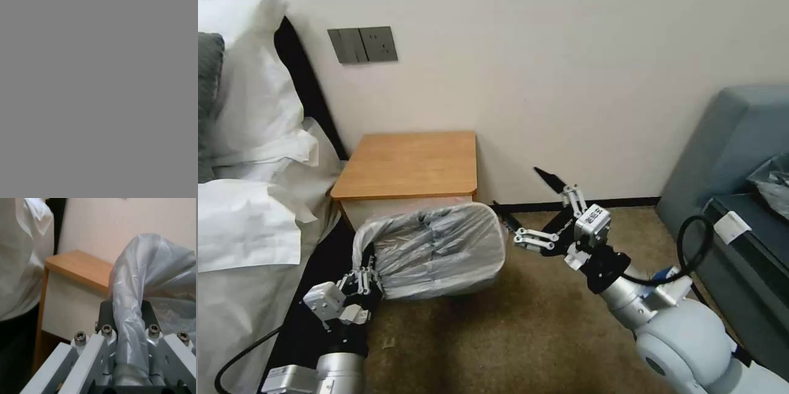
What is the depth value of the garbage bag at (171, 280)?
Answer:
12.5 centimetres.
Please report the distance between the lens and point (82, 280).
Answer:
34.4 centimetres.
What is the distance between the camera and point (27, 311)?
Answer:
44.1 centimetres.
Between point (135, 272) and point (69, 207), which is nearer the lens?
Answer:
Point (135, 272).
